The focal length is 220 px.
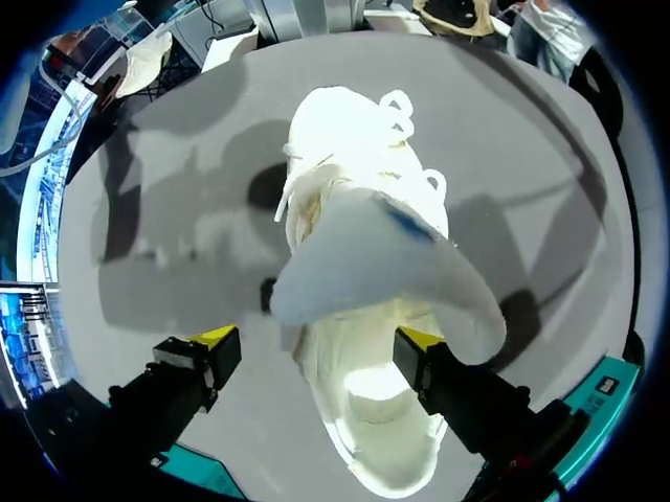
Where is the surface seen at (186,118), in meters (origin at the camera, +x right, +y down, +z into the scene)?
(-0.193, -0.180, 0.217)

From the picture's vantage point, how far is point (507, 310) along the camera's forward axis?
16.4 cm

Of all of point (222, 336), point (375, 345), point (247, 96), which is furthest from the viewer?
point (247, 96)

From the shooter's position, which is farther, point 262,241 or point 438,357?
point 262,241

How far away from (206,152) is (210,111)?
0.066m

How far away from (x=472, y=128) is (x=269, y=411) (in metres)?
0.377

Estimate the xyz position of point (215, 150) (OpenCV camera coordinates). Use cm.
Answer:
(-12.6, -11.2, 20.6)

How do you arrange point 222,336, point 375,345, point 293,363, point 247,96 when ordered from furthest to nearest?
point 247,96 → point 293,363 → point 375,345 → point 222,336

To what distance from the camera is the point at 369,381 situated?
0.164m

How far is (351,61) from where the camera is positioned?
197 mm

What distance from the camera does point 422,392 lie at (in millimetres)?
70

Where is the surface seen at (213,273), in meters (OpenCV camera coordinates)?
(-0.113, 0.023, 0.197)

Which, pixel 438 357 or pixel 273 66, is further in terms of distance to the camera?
pixel 273 66

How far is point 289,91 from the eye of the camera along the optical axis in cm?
20.2

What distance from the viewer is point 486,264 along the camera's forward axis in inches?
6.71

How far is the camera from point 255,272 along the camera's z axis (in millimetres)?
192

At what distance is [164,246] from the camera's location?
20.7 centimetres

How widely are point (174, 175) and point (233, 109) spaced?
107 millimetres

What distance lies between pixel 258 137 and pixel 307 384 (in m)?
0.250

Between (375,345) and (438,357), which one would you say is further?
(375,345)

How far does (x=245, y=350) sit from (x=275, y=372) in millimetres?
36

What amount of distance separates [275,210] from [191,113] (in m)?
0.208

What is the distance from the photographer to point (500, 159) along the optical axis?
0.173 metres
